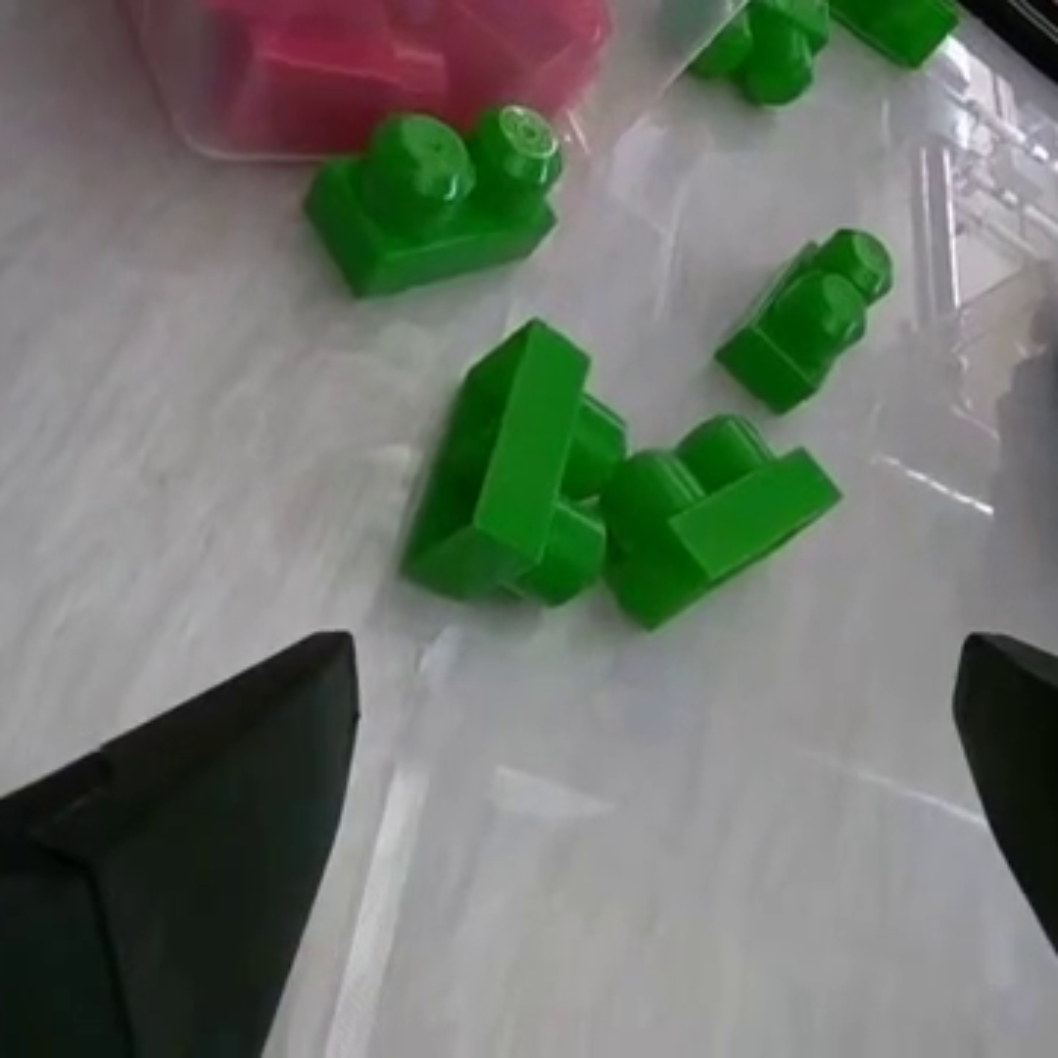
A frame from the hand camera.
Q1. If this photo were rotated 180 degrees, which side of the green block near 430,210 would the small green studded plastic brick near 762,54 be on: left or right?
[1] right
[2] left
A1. [2] left

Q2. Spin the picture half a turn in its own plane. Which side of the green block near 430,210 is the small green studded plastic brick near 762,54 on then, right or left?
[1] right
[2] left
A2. [2] left

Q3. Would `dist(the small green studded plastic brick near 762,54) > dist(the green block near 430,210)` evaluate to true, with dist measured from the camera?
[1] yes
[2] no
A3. [1] yes

